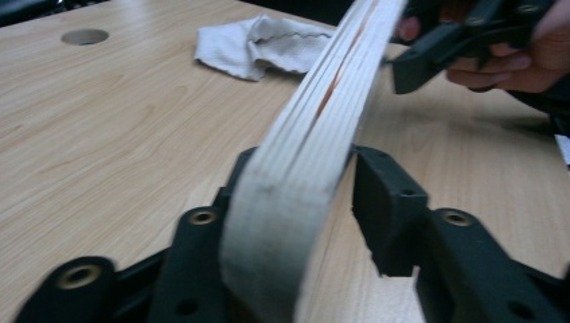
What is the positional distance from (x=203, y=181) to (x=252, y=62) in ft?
0.530

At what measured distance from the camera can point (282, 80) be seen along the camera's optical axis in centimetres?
31.2

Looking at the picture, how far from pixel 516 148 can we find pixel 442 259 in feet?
0.883

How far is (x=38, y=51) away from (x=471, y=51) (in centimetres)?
39.9

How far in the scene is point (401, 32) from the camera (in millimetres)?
215

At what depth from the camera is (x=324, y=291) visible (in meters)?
0.154

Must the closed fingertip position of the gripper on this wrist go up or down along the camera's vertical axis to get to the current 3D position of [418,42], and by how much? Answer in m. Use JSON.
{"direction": "up", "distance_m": 0.072}

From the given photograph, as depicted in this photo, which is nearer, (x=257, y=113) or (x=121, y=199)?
(x=121, y=199)

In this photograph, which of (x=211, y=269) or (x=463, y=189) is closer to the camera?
(x=211, y=269)

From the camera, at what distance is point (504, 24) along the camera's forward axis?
0.153 metres

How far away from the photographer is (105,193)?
0.186 m

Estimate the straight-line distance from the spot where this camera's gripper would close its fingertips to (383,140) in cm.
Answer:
16.0

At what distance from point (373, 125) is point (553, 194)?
5.74 inches

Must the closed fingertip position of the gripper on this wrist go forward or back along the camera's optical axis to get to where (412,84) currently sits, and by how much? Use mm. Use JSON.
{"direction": "forward", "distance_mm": 50}

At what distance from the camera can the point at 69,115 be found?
0.239 meters

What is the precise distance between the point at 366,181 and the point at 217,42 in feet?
0.945

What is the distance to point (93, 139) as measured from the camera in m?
0.221

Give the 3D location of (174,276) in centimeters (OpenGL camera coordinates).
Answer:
(-2.1, -2.1, -5.5)

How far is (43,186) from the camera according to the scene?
18.5cm

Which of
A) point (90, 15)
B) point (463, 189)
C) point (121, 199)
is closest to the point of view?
point (121, 199)

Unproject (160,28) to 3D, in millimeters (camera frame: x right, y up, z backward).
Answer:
(-164, 175, -382)

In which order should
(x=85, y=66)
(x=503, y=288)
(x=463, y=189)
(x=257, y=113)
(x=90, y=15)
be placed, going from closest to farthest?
(x=503, y=288) → (x=463, y=189) → (x=257, y=113) → (x=85, y=66) → (x=90, y=15)

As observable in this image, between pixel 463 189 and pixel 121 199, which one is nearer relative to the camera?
pixel 121 199

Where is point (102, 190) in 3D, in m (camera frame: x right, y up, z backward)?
(-0.118, -0.018, -0.188)

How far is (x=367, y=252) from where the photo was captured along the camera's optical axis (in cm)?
17.3

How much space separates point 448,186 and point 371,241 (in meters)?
0.167

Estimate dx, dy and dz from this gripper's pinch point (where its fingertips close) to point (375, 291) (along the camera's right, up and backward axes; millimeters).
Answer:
(39, -62, -43)
